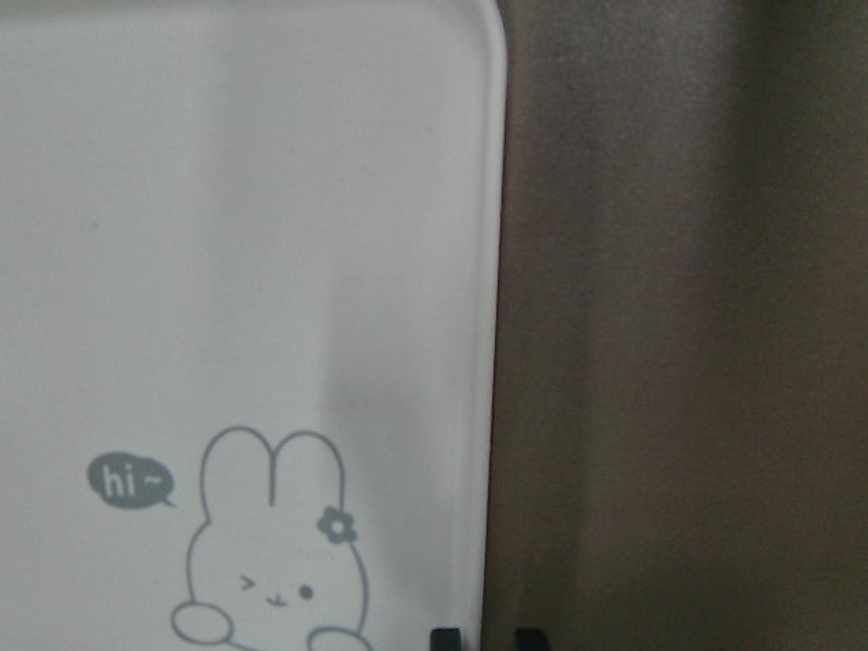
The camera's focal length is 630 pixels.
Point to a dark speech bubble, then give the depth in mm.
(x=130, y=480), 178 mm
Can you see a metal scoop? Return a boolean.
False
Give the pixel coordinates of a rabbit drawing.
(x=273, y=556)
